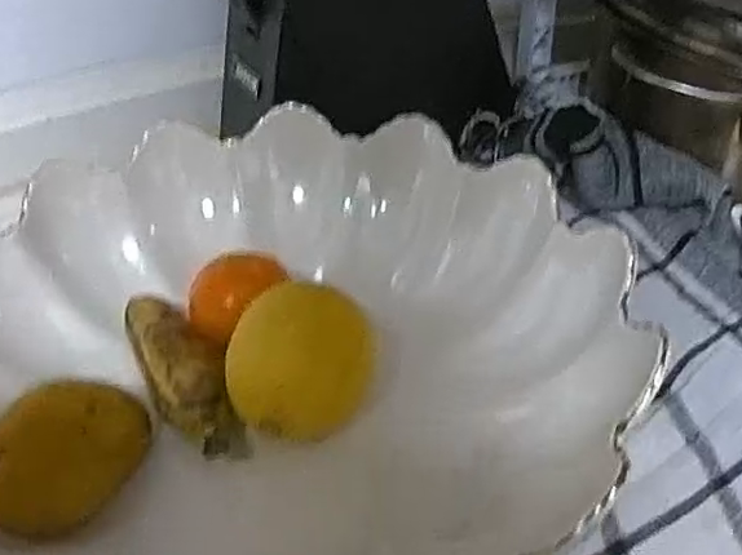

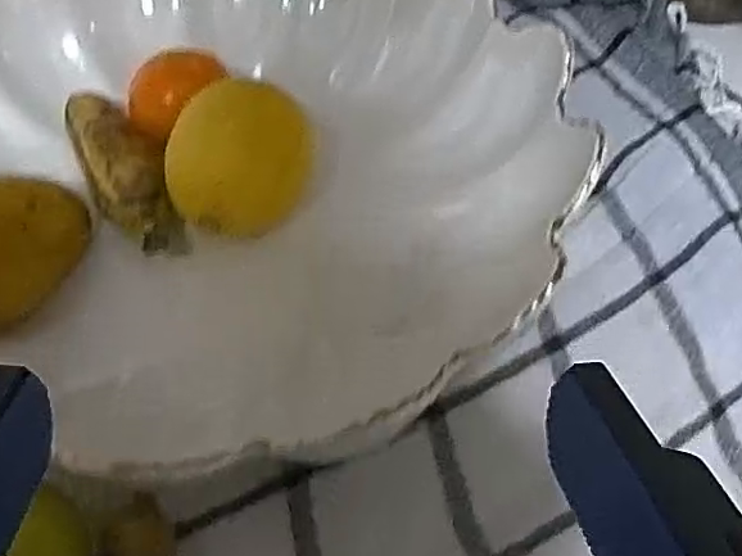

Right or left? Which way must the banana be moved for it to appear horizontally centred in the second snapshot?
right

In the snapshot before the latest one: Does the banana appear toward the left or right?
left

